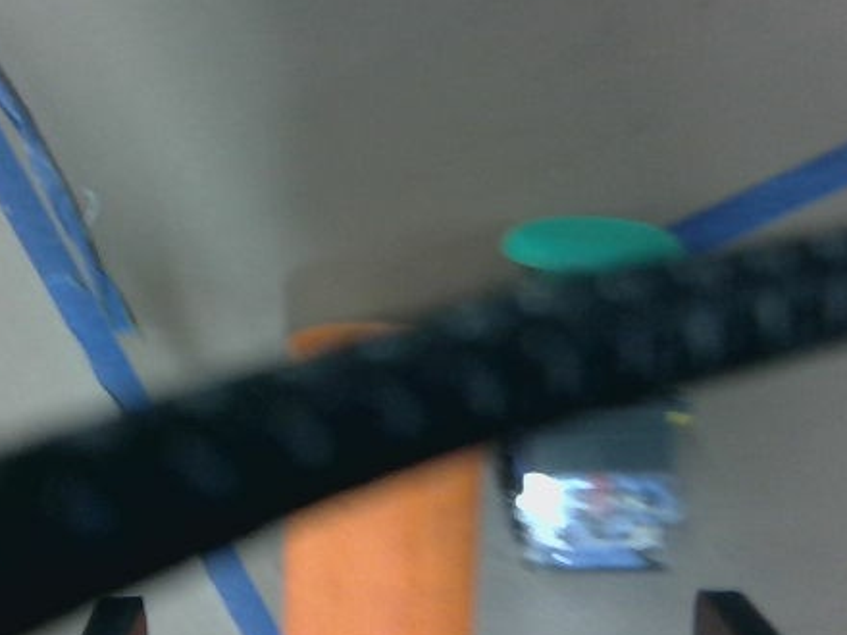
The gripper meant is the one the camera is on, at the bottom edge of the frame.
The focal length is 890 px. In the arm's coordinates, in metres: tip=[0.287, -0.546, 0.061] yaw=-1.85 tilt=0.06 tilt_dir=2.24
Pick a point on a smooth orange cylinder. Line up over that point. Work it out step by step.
Smooth orange cylinder: at (384, 557)
Spot straight below the gripper: (407, 528)
Offset right in the picture ≈ -0.006 m
Offset up in the picture ≈ -0.006 m
Picture right, in the arm's axes = (cos(yaw), sin(yaw)) = (cos(-1.85), sin(-1.85)) = (-0.276, -0.961)
Picture up, in the arm's axes = (-sin(yaw), cos(yaw)) = (0.961, -0.276)
Move = offset right × picture right + offset up × picture up = -0.006 × (-0.276, -0.961) + (-0.006) × (0.961, -0.276) = (-0.004, 0.007) m
New position = tip + move = (0.287, -0.546) + (-0.004, 0.007) = (0.283, -0.539) m
Distance to move = √((-0.004)² + 0.007²) = 0.008 m
Lined up before moving (within 0.02 m)? 0.008 < 0.02, so yes
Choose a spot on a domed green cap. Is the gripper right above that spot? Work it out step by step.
Domed green cap: at (576, 243)
Spot straight below the gripper: (407, 528)
Offset right in the picture ≈ 0.039 m
Offset up in the picture ≈ 0.061 m
Picture right, in the arm's axes = (cos(yaw), sin(yaw)) = (cos(-1.85), sin(-1.85)) = (-0.276, -0.961)
Picture up, in the arm's axes = (-sin(yaw), cos(yaw)) = (0.961, -0.276)
Move = offset right × picture right + offset up × picture up = 0.039 × (-0.276, -0.961) + 0.061 × (0.961, -0.276) = (0.048, -0.054) m
New position = tip + move = (0.287, -0.546) + (0.048, -0.054) = (0.335, -0.600) m
Distance to move = √(0.048² + (-0.054)²) = 0.072 m
Lined up (within 0.02 m)? 0.072 ≥ 0.02, so no
